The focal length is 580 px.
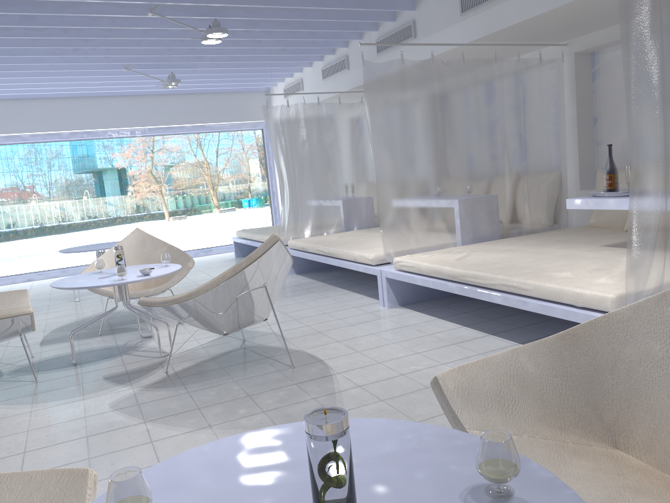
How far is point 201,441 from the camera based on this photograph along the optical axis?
2.43 metres

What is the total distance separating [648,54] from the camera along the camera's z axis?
2335 mm

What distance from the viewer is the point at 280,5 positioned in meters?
4.76

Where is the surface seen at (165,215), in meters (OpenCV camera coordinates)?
(-3.01, -0.63, 10.33)

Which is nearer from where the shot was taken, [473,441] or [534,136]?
[473,441]

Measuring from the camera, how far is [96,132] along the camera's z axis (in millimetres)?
8250

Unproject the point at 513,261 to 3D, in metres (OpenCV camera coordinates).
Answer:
(1.12, 0.06, 3.64)

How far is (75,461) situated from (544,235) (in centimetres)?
371

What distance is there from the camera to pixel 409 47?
5.47m

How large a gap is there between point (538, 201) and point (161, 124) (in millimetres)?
5675

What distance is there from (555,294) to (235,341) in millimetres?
2092

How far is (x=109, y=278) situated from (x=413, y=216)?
2253 mm

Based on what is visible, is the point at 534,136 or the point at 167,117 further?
the point at 167,117

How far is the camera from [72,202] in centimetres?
968

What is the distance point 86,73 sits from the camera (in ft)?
22.1

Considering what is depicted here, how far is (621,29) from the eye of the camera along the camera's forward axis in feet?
7.61

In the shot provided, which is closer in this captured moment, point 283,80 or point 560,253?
point 560,253

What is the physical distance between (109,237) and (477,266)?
7.96 m

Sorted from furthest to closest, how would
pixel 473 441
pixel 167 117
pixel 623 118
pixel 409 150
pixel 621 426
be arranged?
pixel 167 117
pixel 623 118
pixel 409 150
pixel 621 426
pixel 473 441

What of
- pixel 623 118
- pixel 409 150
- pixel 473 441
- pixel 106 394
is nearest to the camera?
pixel 473 441

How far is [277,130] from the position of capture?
631 centimetres

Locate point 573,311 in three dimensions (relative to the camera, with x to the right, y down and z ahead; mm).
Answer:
(1135, 285, 2762)

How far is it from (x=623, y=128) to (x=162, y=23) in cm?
404
